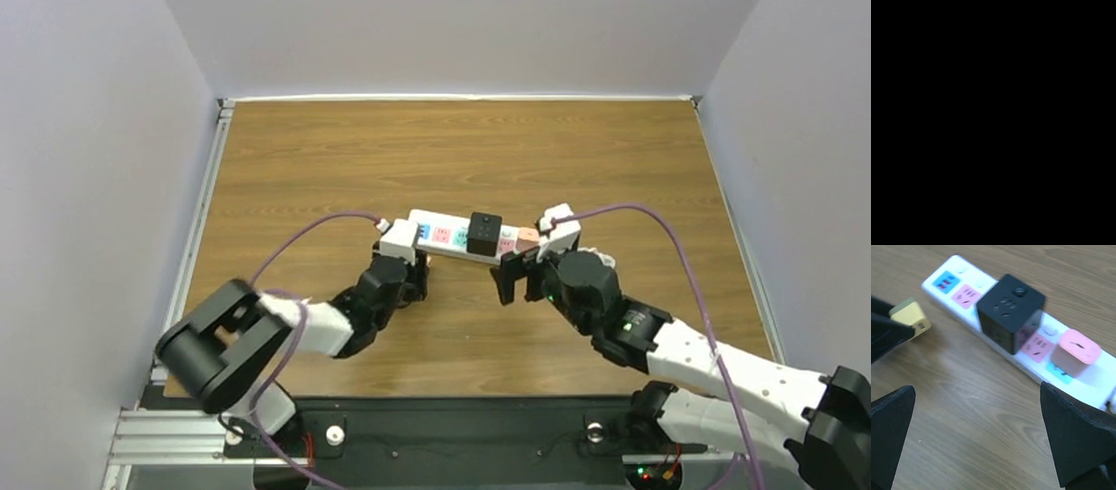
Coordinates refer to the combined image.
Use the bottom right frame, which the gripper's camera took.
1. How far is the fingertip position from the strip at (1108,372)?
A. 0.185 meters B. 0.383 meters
A
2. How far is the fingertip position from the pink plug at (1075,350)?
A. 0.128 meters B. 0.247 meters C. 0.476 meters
A
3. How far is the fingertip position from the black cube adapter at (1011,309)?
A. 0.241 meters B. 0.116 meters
B
